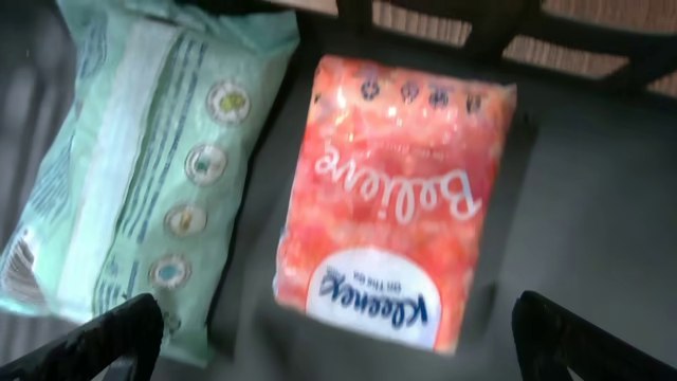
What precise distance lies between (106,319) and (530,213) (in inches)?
4.72

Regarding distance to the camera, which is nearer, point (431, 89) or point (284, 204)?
point (431, 89)

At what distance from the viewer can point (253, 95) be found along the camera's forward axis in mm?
103

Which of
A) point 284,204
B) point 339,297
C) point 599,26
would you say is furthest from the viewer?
point 284,204

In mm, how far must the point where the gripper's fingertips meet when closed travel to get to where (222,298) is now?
53

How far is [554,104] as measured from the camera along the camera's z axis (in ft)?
0.341

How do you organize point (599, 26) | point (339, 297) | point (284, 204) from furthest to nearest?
point (284, 204) > point (339, 297) > point (599, 26)

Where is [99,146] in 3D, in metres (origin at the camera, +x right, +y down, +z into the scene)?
(-0.069, -0.013, 0.098)

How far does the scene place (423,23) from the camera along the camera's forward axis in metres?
0.088

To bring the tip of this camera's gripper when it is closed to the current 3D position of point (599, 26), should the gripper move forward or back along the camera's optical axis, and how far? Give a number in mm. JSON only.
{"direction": "back", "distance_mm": 25}

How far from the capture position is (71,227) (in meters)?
0.103

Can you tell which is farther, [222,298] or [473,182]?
[222,298]

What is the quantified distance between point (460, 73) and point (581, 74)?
3.1 centimetres

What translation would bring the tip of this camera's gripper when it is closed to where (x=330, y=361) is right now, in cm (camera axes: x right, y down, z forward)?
(-0.2, 2.7, 2.7)

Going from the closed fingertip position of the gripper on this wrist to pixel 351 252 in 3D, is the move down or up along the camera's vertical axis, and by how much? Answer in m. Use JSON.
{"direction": "up", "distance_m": 0.018}

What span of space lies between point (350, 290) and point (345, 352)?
0.140ft

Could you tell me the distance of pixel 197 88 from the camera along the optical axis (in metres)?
0.098

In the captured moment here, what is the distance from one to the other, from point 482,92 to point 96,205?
11.1 centimetres

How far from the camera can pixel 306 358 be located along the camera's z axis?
0.123 m

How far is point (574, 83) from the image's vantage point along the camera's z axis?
9.5 centimetres

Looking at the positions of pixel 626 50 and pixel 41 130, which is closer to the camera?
pixel 626 50

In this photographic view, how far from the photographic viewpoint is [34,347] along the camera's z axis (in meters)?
0.135

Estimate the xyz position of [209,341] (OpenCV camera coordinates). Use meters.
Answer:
(-0.049, 0.057, 0.129)

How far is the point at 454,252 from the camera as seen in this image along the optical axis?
8.7 centimetres

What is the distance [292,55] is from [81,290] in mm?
100

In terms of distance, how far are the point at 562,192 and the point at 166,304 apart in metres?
0.130

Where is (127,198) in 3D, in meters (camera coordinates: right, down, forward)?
(-0.061, 0.002, 0.099)
